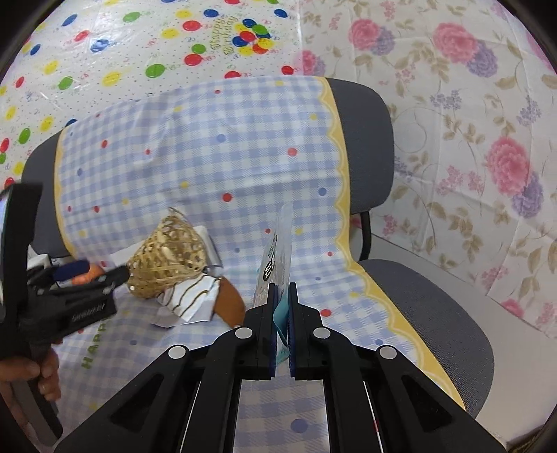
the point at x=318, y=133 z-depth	13.0 inches
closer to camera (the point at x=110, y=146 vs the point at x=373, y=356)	The point at x=373, y=356
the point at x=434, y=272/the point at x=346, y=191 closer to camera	The point at x=346, y=191
